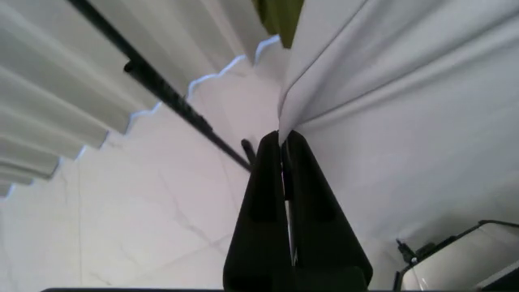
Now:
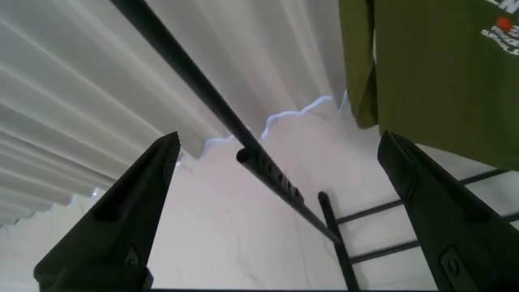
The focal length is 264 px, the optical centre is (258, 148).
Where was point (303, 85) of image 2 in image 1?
[216, 46]
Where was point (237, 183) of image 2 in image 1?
[167, 149]
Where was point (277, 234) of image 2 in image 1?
[210, 185]
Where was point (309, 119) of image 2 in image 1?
[228, 79]
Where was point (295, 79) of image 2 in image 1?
[207, 40]
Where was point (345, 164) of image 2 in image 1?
[263, 112]
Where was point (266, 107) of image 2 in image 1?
[185, 72]
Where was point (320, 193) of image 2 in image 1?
[243, 140]
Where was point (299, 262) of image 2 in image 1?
[232, 204]
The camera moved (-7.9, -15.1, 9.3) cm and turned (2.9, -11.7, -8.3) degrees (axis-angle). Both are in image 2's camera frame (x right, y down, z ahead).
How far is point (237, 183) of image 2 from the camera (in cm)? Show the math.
In image 1: (167, 149)
Lens distortion: small
Corrected for the turn = (167, 149) rotated by (-2.9, 11.7, 8.3) degrees = (224, 153)
Parallax in y = 153 - 183 = -30 px
Pixels from centre = 153 - 148 = 5 px
Depth = (focal length * move down - pixels from centre * move ahead) / parallax = (264 * (-15.1) - 5 * 9.3) / (-30) = (-3986.4 - 46.5) / (-30) = -4032.9 / (-30) = 134.4 cm
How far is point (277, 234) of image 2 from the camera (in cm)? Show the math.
In image 1: (210, 185)
Lens distortion: small
Corrected for the turn = (210, 185) rotated by (-2.9, 11.7, 8.3) degrees = (258, 195)
Parallax in y = 195 - 234 = -39 px
Pixels from centre = 195 - 148 = 47 px
Depth = (focal length * move down - pixels from centre * move ahead) / parallax = (264 * (-15.1) - 47 * 9.3) / (-39) = (-3986.4 - 437.1) / (-39) = -4423.5 / (-39) = 113.4 cm
